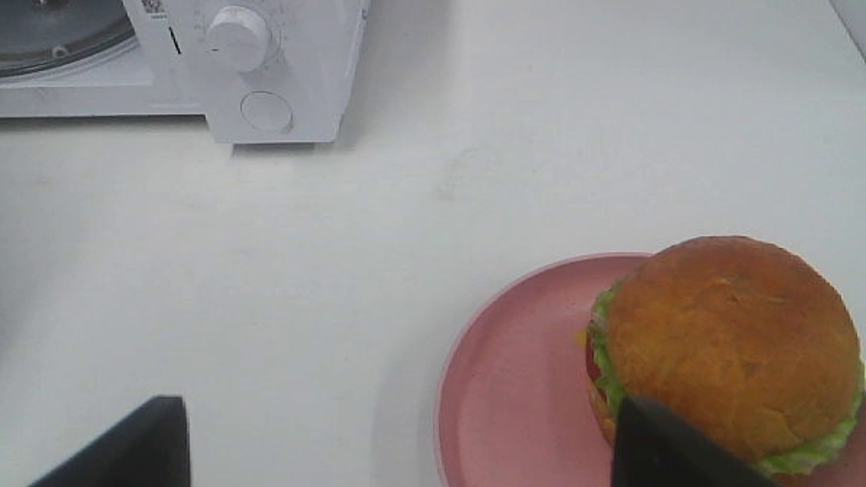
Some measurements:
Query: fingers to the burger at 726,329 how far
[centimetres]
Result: 21.3 centimetres
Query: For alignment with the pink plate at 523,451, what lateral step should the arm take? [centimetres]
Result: right by 6.4 centimetres
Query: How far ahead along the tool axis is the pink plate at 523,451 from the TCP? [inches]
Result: 7.9 inches
